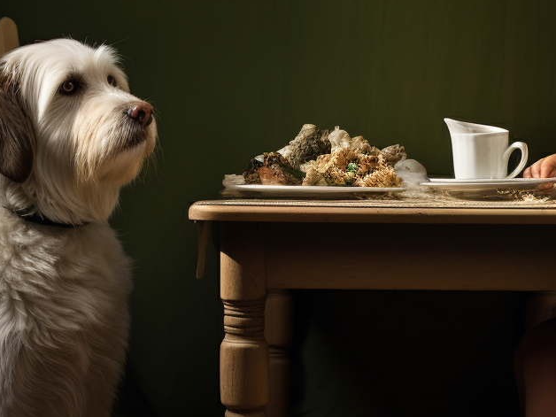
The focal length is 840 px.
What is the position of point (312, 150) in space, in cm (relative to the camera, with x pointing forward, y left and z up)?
(168, -7, 12)

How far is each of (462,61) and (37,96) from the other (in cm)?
96

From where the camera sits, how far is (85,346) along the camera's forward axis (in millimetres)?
1399

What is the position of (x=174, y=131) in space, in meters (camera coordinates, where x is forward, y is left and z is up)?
(2.02, 0.24, 0.18)

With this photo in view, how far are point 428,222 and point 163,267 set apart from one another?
1.09 m

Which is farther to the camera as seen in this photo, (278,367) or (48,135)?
(278,367)

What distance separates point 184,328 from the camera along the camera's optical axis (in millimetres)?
2035

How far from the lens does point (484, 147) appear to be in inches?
58.4

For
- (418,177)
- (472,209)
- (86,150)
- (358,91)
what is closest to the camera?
(472,209)

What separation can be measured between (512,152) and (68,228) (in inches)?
40.5

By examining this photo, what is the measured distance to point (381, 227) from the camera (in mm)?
1121

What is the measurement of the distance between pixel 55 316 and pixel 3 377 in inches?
4.7

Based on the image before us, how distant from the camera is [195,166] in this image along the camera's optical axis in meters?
2.02

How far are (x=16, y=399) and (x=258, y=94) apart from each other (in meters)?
0.92

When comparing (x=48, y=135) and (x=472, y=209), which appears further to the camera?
(x=48, y=135)

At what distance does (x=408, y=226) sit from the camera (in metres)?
1.12

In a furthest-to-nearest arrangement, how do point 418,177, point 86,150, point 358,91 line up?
point 358,91, point 418,177, point 86,150

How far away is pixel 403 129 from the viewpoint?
76.2 inches

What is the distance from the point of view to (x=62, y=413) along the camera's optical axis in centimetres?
141

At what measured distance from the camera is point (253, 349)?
1.15m

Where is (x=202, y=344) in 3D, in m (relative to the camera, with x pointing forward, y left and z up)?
(2.03, 0.18, -0.33)

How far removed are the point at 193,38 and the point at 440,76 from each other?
0.58 metres
